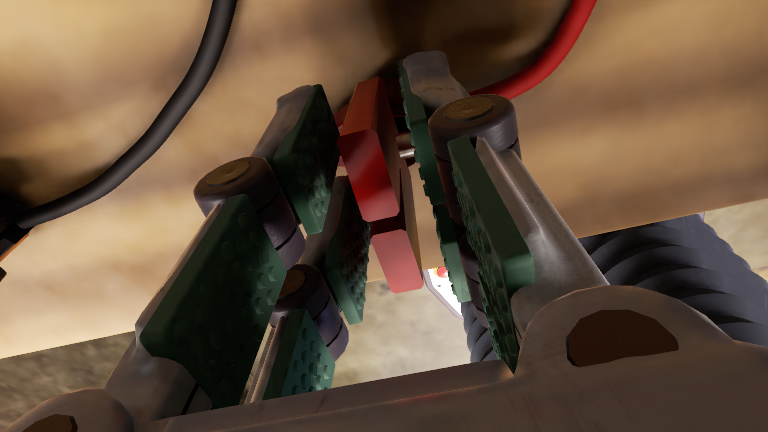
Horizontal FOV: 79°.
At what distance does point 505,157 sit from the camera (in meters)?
0.078

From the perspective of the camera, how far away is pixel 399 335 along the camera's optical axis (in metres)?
1.513

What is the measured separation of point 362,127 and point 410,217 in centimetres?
3.7

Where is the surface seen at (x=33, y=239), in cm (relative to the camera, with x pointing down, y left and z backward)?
(1.0, 15.2, -20.3)

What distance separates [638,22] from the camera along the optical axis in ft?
0.504

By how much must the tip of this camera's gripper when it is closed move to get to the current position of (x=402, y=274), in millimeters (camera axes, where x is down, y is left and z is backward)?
(26, -5, 6)

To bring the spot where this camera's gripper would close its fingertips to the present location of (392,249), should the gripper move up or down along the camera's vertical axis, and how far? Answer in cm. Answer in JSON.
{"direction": "down", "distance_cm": 1.9}

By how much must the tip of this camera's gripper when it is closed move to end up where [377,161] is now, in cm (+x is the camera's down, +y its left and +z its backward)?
(-0.2, 0.1, 2.5)

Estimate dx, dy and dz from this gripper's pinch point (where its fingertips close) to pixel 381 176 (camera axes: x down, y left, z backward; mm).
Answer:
(1, 0, 23)

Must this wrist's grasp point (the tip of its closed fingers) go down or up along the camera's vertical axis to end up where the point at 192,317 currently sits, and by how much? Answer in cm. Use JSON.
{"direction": "down", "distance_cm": 2.4}

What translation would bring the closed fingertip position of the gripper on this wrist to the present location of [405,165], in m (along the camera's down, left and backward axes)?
(-0.006, -0.007, -0.025)

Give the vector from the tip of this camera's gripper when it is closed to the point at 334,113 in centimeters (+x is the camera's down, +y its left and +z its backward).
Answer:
(-2.7, 1.8, -4.2)

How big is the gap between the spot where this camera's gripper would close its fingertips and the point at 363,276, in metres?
0.028

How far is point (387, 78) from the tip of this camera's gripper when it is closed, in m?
0.051

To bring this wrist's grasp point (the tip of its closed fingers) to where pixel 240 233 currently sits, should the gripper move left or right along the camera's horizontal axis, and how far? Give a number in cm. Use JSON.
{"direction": "left", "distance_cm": 2.5}

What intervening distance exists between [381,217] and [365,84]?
5.1cm

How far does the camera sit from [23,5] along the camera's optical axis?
5.94 inches

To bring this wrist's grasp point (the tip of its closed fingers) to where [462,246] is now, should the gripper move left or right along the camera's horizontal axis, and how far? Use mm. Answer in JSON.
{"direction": "right", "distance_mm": 17}

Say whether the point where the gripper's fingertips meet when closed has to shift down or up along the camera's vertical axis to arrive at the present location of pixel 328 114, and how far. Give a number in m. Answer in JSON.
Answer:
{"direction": "up", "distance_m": 0.018}

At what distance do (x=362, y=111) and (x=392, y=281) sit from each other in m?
0.045
